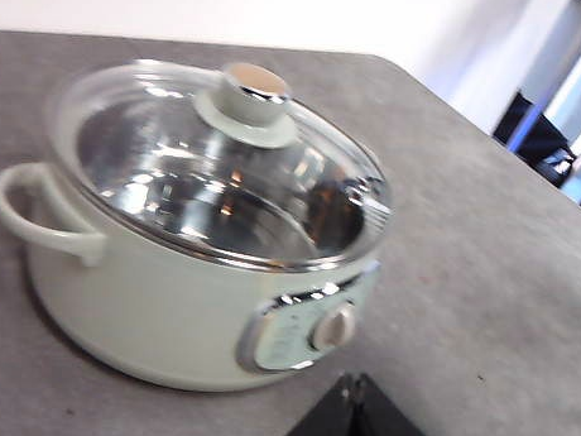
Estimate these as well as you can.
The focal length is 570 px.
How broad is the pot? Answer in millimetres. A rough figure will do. Looks like 230 mm.
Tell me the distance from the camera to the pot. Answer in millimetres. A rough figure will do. Somewhere near 338 mm.
